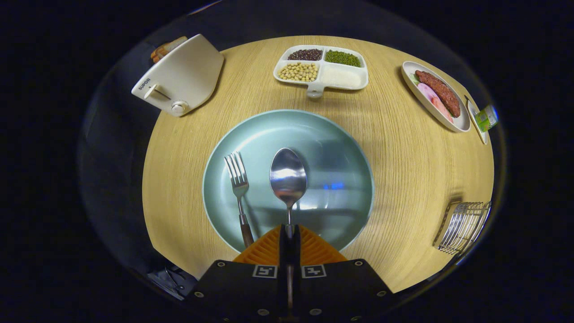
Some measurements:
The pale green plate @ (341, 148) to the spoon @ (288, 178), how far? Best guess: 7.4 cm.
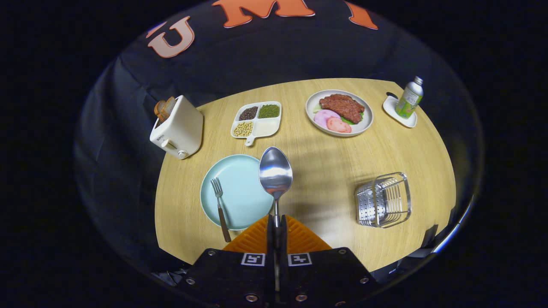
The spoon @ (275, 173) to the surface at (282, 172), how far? Best guess: 0.8 cm.
